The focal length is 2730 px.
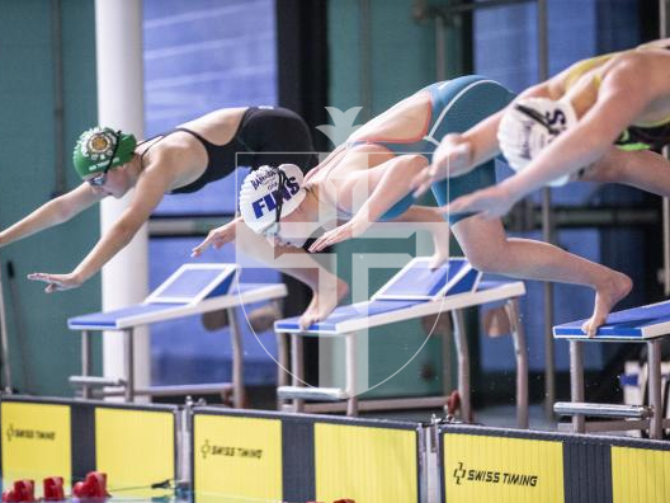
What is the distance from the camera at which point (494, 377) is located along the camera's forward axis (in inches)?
772

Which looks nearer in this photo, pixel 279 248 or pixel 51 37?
pixel 279 248

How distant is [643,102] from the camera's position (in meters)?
7.16

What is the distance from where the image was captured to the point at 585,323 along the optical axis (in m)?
10.6

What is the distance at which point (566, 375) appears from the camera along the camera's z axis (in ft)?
61.6

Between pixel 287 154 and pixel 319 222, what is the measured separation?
1.68 m

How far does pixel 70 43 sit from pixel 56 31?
0.49 feet

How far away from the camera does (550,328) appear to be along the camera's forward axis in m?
18.6

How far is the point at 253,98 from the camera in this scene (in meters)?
20.7

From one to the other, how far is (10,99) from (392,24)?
3.11 metres

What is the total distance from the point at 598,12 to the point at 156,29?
13.0 ft

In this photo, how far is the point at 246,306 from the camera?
19.3m

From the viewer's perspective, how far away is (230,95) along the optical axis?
20.9m

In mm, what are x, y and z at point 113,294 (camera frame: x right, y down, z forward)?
(-1446, 278, 17831)

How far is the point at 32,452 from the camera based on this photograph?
15871mm

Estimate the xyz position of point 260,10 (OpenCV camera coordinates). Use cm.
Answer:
(-56, -182, 2069)

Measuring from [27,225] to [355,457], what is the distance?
198cm

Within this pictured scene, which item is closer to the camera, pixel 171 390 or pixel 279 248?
pixel 279 248

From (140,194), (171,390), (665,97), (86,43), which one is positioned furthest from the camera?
(86,43)

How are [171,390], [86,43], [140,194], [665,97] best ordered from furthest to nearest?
[86,43] > [171,390] > [140,194] > [665,97]

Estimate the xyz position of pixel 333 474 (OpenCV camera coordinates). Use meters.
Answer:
(-0.01, 0.99, 12.19)

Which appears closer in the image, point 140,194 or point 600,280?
point 600,280

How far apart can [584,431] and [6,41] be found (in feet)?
35.4
